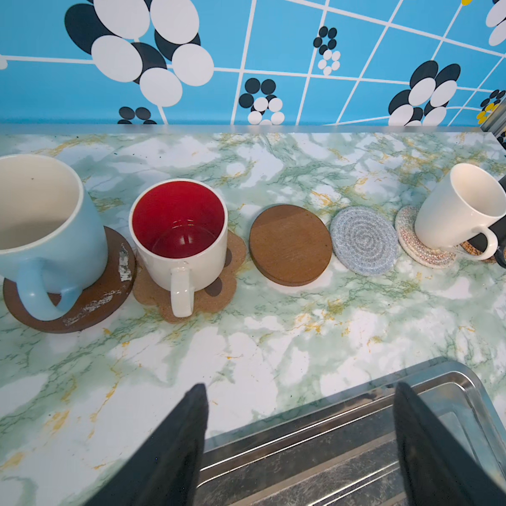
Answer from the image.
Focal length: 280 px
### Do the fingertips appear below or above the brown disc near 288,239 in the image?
below

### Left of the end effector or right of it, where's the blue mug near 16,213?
left

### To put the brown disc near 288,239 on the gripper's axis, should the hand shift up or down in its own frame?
down

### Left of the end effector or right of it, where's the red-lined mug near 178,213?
left

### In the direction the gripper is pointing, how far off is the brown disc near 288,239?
0.269 m

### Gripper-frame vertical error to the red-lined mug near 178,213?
0.032 m down

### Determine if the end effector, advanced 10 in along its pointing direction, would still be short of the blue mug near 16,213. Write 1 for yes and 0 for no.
0

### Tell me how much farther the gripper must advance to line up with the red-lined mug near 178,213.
0.231 m

